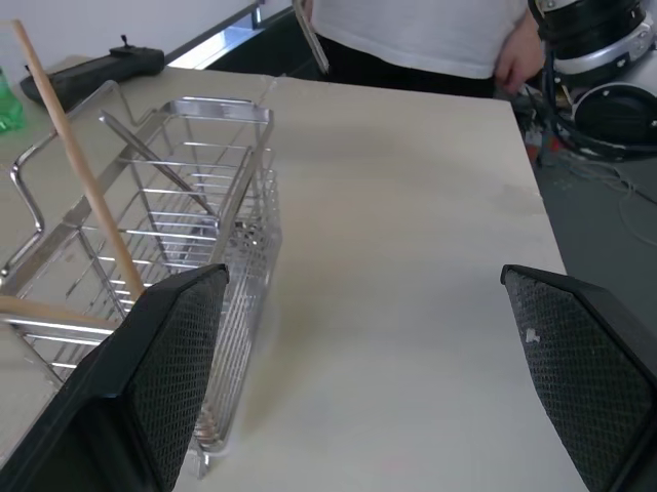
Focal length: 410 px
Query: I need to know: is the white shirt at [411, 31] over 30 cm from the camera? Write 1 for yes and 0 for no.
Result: 1
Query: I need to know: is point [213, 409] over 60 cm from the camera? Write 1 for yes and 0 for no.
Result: 0
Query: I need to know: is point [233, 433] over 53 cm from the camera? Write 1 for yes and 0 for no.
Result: 0
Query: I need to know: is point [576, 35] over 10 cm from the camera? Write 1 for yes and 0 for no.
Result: 1
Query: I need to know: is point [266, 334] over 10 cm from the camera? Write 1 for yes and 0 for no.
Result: 1
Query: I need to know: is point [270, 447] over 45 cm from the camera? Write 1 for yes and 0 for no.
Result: 0
